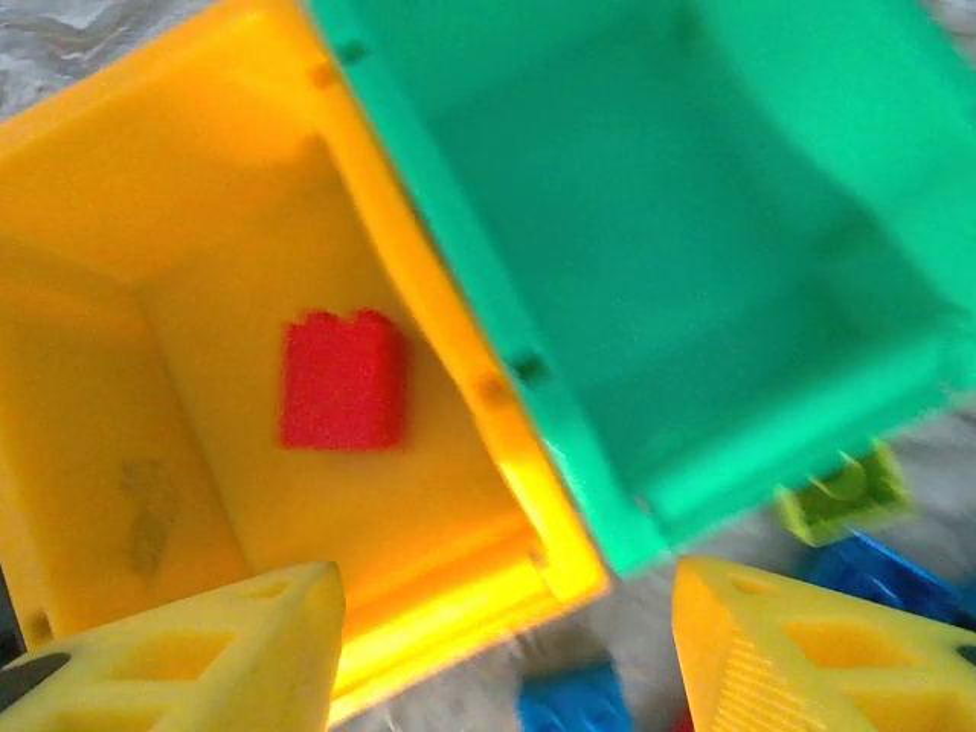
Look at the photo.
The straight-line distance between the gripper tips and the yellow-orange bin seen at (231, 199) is 174mm.
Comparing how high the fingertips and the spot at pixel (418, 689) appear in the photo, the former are higher.
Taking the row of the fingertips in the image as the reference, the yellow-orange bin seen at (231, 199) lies above it.
